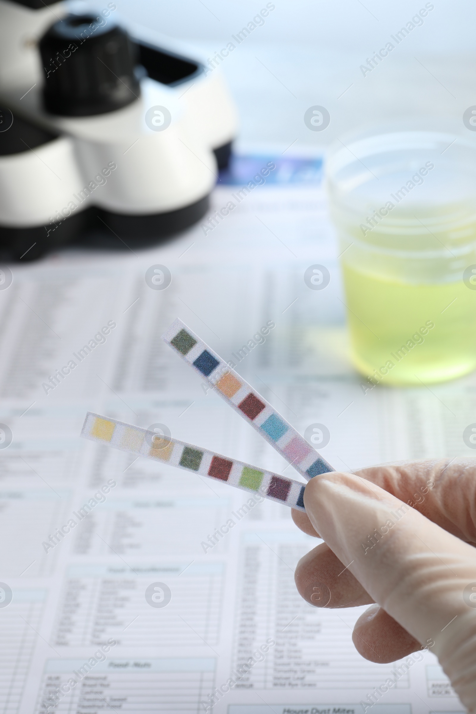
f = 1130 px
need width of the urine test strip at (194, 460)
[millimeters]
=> 5 millimeters
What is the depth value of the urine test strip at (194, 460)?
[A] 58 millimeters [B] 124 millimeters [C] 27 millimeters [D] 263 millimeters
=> [D]
